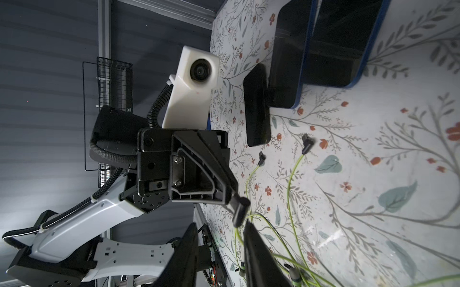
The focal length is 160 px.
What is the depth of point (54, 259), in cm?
27.2
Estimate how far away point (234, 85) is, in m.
0.43
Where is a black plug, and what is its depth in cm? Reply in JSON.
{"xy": [240, 207], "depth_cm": 9.5}
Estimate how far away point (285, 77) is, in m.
0.25
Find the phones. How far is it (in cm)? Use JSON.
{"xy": [257, 107], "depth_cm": 31.0}
